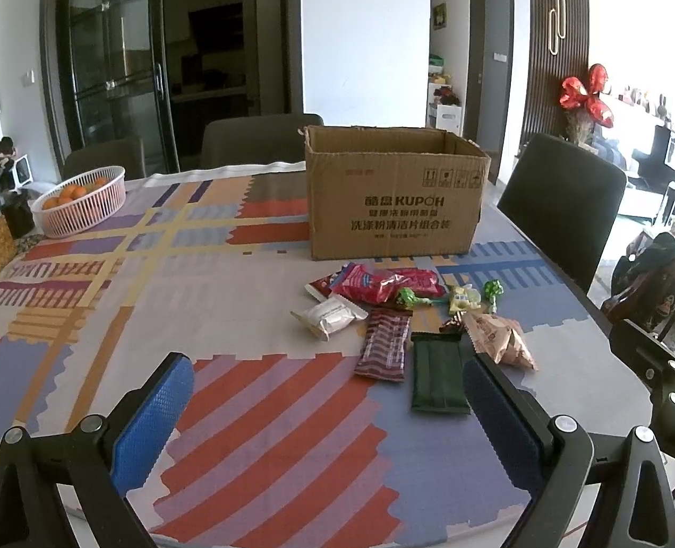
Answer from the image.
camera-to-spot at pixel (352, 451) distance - 22.8 centimeters
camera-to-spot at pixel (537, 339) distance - 31.5 centimeters
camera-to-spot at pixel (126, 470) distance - 5.6 centimeters
